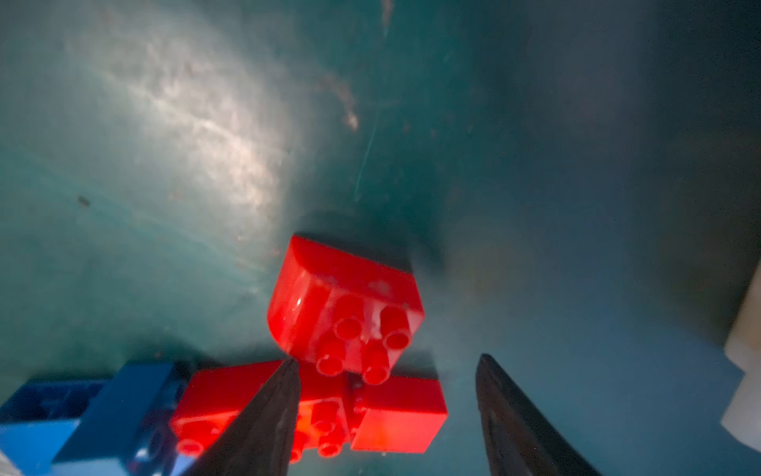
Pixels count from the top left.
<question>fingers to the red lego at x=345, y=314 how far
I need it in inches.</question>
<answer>1.2 in.</answer>
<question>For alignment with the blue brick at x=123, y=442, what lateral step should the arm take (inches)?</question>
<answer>3.2 in left.</answer>
